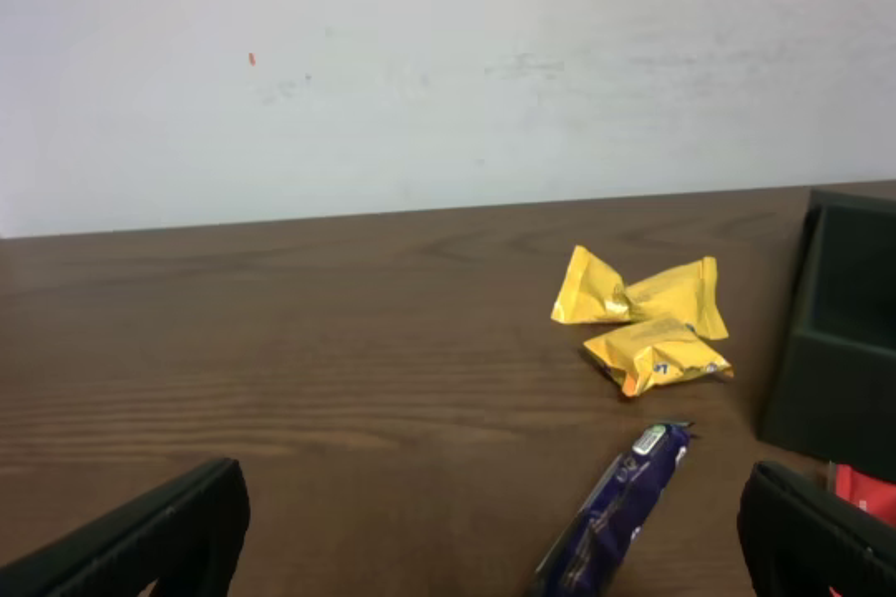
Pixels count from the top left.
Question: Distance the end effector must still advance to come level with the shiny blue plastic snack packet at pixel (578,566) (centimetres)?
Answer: 7.5 cm

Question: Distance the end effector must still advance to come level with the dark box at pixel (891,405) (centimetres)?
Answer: 12.8 cm

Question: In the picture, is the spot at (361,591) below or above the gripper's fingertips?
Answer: below

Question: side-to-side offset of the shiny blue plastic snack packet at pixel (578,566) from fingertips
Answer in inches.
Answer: right by 1.5 in

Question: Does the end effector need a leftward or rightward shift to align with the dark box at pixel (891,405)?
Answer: right

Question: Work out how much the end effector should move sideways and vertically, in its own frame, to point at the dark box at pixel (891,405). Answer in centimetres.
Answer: right by 18.6 cm and down by 7.9 cm

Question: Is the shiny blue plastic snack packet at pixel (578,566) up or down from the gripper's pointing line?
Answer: down

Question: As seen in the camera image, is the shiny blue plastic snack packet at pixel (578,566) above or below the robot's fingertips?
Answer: below

